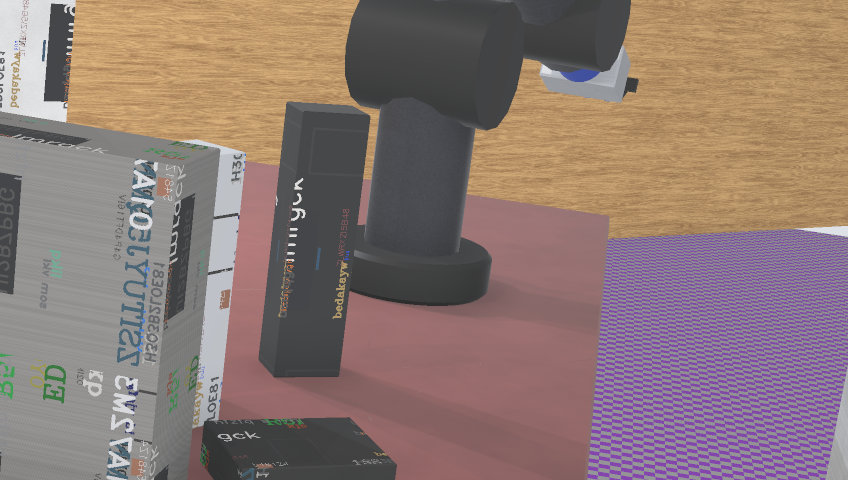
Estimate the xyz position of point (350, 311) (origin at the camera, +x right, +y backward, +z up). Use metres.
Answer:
(-0.058, -1.288, -0.056)

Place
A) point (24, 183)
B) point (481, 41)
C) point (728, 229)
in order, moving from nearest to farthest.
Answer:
point (24, 183) < point (481, 41) < point (728, 229)

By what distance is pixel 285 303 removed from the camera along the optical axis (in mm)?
1095

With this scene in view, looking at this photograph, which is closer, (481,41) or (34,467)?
(34,467)

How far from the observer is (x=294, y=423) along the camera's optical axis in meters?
0.950

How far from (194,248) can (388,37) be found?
0.491 meters

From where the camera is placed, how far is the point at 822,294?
4519 mm

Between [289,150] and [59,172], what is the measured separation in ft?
0.923

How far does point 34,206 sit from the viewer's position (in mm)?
830

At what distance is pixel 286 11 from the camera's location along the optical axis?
3980 millimetres

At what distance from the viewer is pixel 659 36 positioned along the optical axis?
477.7 cm

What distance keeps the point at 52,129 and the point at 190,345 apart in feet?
0.444

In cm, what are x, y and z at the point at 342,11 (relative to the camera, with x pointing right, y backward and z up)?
(-20.3, -407.9, 56.9)

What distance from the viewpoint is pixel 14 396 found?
2.802 feet

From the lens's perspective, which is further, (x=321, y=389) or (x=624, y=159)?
(x=624, y=159)

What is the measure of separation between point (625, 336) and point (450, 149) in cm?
256.7

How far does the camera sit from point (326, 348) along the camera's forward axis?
3.658 ft

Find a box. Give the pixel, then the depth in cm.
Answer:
(313, 239), 109.0 cm
